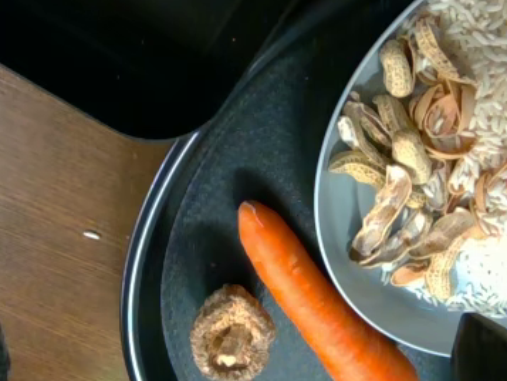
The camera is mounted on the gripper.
**Question:** Would choosing the brown scrap at pixel (232, 334) be an error if the request was for whichever of the brown scrap at pixel (232, 334) and the carrot at pixel (325, 312) is further left in the image?
**Answer:** no

**Question:** If the brown scrap at pixel (232, 334) were nudged slightly rightward in the image, would it get farther sideways from the carrot at pixel (325, 312)?
**Answer:** no

